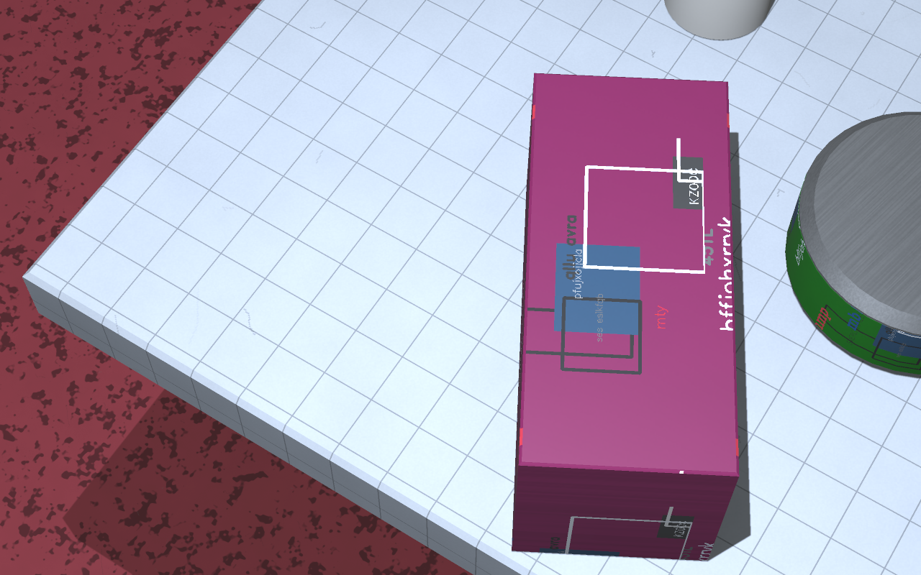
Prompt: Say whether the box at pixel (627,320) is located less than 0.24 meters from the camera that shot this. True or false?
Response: False

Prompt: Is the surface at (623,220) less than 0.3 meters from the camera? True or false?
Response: False

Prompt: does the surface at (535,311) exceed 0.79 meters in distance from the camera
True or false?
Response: False

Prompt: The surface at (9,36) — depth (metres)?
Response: It's 1.760 meters away.

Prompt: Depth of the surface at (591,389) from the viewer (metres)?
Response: Depth: 0.479 meters.

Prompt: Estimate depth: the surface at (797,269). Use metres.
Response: The surface at (797,269) sits about 0.559 meters away.

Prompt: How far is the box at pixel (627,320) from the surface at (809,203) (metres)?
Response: I get 0.096 meters.

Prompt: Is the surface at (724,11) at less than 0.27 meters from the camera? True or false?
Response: False

